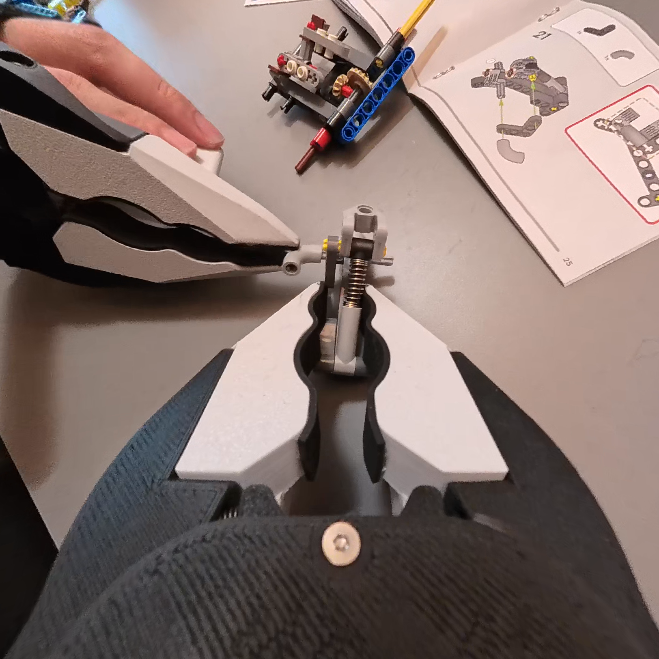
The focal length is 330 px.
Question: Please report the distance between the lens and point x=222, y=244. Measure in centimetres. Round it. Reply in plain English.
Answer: Point x=222, y=244 is at a depth of 14 centimetres.

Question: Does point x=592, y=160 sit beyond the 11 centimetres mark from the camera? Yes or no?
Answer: Yes.

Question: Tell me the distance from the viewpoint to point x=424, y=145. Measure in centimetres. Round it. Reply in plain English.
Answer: From the lens, point x=424, y=145 is about 17 centimetres away.

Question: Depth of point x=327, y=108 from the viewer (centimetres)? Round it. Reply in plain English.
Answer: Along the camera's viewing axis, point x=327, y=108 is 17 centimetres out.

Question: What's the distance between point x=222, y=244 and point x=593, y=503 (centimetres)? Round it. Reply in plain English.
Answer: The Euclidean distance from point x=222, y=244 to point x=593, y=503 measures 14 centimetres.

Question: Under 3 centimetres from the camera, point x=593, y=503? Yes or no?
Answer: No.

